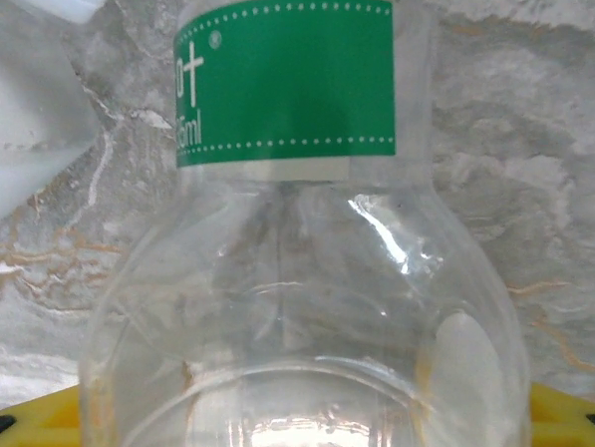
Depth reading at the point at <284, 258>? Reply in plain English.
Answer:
3.3 in from the camera.
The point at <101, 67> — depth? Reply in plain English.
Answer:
The camera is 3.8 in from the point at <101, 67>.
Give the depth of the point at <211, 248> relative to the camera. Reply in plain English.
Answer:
Estimated at 3.5 in.
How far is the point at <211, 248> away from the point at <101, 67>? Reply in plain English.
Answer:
Straight line: 2.1 in.
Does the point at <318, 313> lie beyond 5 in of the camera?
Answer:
no
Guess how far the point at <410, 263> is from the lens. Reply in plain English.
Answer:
It's 3.5 in away.
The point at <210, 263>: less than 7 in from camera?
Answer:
yes
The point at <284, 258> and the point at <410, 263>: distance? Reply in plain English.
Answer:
Just about 1.1 in.
